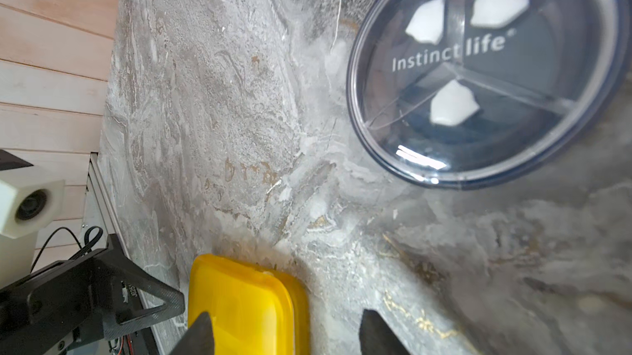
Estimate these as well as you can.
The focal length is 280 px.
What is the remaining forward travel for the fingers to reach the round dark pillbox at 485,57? 2.7 cm.
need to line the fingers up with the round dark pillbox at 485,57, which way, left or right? Right.
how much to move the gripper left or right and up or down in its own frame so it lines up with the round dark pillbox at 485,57 5.8 cm to the right, 7.8 cm up.
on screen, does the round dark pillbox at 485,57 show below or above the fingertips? Above.
